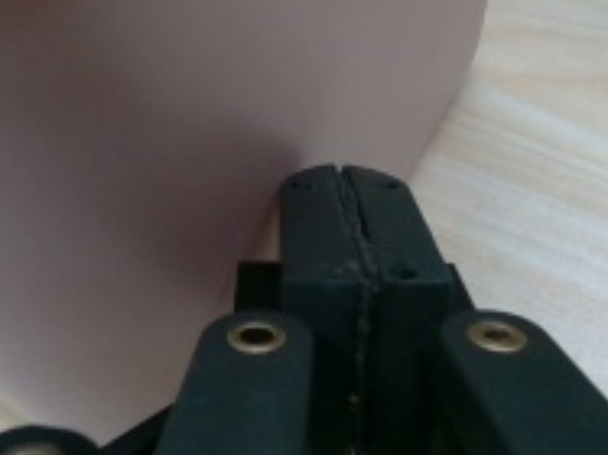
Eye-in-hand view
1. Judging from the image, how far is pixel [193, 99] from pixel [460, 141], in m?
Approximately 0.122 m
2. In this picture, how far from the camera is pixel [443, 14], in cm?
Approximately 15.0 cm
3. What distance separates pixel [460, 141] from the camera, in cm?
Approximately 18.6 cm
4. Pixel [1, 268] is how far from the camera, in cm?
Approximately 7.8 cm
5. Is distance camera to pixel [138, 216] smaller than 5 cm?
No
